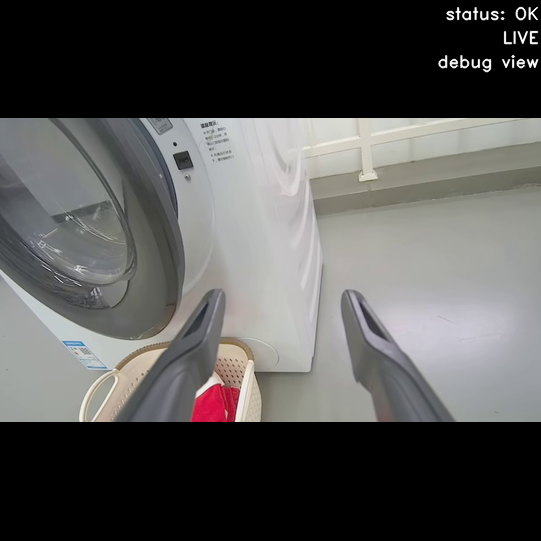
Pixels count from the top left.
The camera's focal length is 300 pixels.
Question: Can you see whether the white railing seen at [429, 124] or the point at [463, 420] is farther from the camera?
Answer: white railing seen at [429, 124]

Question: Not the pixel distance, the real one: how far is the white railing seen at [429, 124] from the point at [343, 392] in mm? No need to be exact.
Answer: 1111

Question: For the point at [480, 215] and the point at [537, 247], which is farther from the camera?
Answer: point at [480, 215]

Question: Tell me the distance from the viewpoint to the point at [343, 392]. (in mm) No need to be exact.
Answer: 589

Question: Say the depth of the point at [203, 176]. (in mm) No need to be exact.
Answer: 416

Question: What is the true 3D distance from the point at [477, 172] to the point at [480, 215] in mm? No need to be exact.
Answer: 217

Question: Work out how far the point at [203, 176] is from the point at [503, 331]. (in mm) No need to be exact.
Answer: 670

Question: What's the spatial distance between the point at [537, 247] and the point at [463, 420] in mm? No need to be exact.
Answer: 589

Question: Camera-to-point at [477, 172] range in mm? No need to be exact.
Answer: 1087

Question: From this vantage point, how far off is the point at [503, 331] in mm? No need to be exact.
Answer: 608

